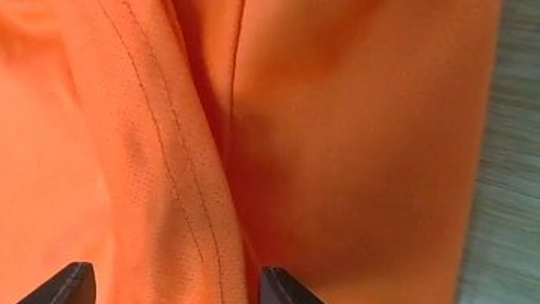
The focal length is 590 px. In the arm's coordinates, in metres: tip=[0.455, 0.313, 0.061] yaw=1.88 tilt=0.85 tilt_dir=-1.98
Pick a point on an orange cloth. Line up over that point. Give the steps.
Orange cloth: at (348, 68)
Where the gripper would land: (193, 263)
Offset right in the picture ≈ 0.030 m
Offset up in the picture ≈ 0.050 m
Picture right, in the arm's axes = (cos(yaw), sin(yaw)) = (cos(1.88), sin(1.88)) = (-0.304, 0.953)
Picture up, in the arm's axes = (-sin(yaw), cos(yaw)) = (-0.953, -0.304)
Move = offset right × picture right + offset up × picture up = 0.030 × (-0.304, 0.953) + 0.050 × (-0.953, -0.304) = (-0.057, 0.013) m
Target = tip + move = (0.455, 0.313) + (-0.057, 0.013) = (0.398, 0.326) m
Length of the move = √((-0.057)² + 0.013²) = 0.058 m
Lined up before the move (within 0.02 m)? 0.058 ≥ 0.02, so no
